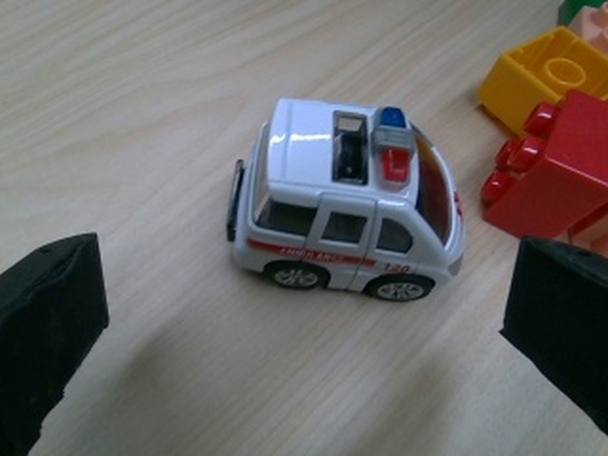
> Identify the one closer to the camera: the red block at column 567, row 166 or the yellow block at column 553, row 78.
The red block, by the look of it.
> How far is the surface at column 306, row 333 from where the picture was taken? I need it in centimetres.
It's about 11 cm away.
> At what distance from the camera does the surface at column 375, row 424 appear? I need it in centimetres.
Somewhere near 10 cm.
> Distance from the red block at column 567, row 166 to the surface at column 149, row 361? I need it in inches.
Roughly 5 in.
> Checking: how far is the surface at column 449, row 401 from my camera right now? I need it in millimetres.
110 mm from the camera.
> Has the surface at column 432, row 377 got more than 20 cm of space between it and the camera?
No
